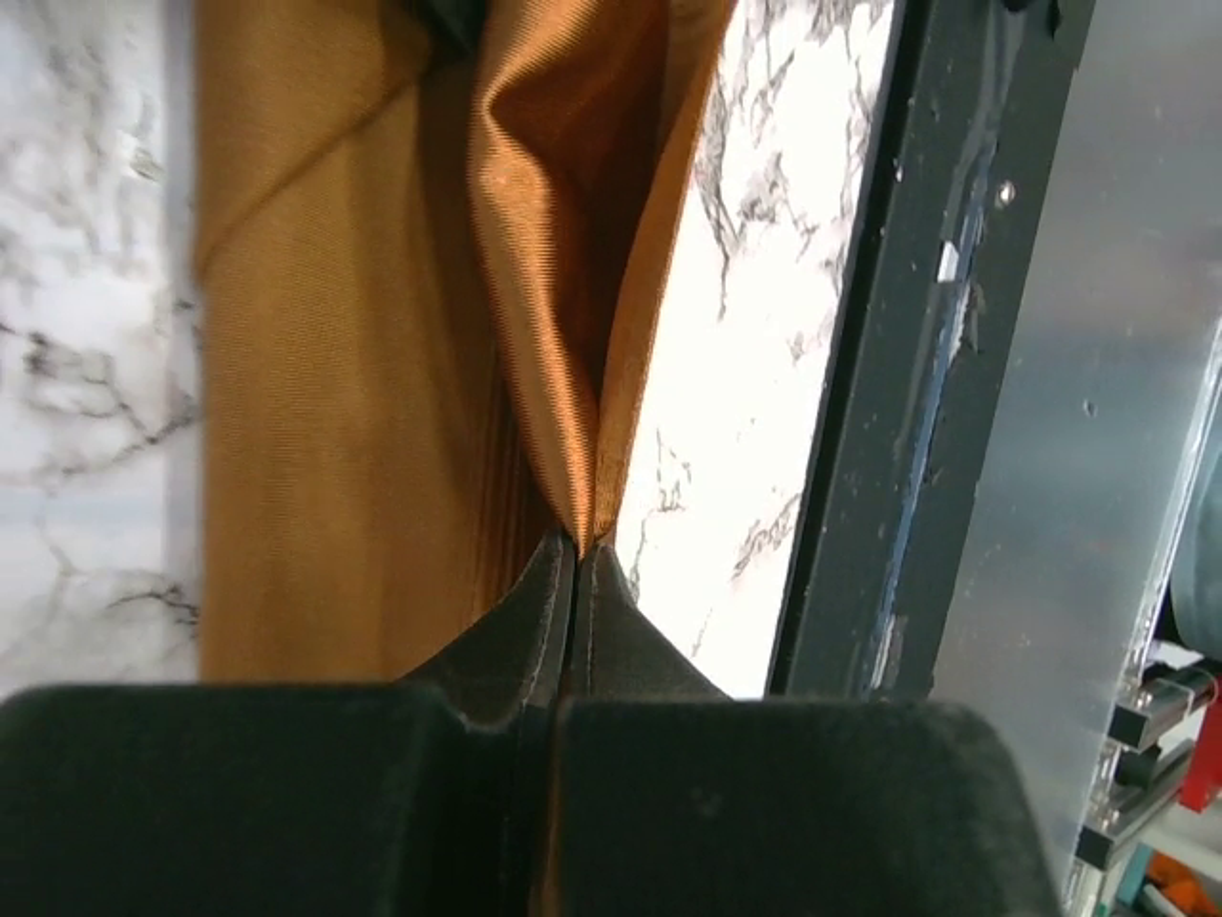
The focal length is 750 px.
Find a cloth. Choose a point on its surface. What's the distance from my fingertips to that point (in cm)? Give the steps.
Where the fingertips would meet: pixel (583, 562), depth ≈ 14.9 cm
Cloth: pixel (434, 228), depth ≈ 16.3 cm
Forward = object depth - fingertip depth = 16.3 - 14.9 = 1.4 cm
Right of the fingertips ≈ -3.3 cm
Down from the fingertips ≈ -7.1 cm
Total distance = √(forward² + right² + down²) = √(1.4² + (-3.3)² + (-7.1)²) = 8.0 cm
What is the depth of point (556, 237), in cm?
14.9
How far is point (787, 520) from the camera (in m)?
0.28
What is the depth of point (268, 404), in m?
0.15
